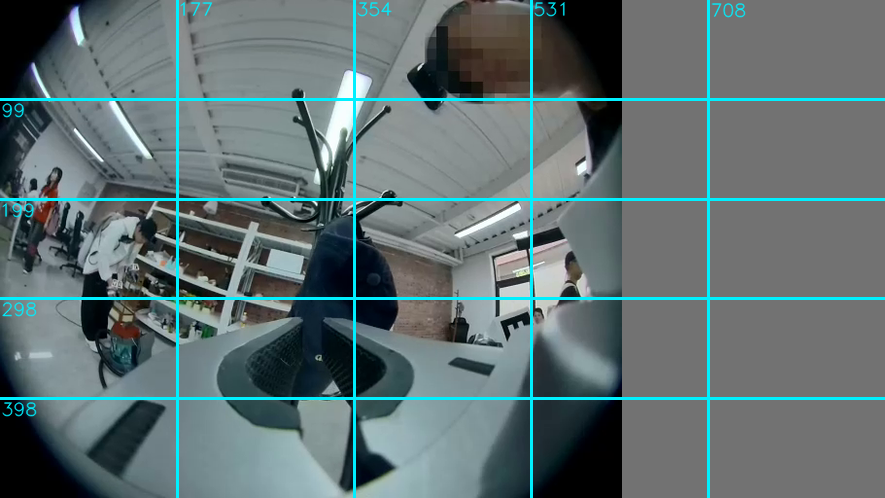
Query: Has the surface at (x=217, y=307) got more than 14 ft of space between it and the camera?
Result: No
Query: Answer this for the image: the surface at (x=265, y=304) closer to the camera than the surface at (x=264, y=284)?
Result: Yes
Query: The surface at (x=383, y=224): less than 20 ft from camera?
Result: Yes
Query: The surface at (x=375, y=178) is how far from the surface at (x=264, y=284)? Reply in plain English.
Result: Measured in 3D, the distance from the surface at (x=264, y=284) to the surface at (x=375, y=178) is 7.6 ft.
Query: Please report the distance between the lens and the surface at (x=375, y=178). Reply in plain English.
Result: The surface at (x=375, y=178) has a depth from the camera of 6.1 ft.
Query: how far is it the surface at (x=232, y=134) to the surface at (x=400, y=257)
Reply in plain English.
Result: Measured in 3D, the distance from the surface at (x=232, y=134) to the surface at (x=400, y=257) is 12.2 ft.
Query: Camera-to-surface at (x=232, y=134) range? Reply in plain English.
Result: The surface at (x=232, y=134) sits 5.0 ft from the camera.
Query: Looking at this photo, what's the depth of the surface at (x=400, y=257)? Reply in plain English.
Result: Measured from the camera, the surface at (x=400, y=257) is 9.7 ft away.
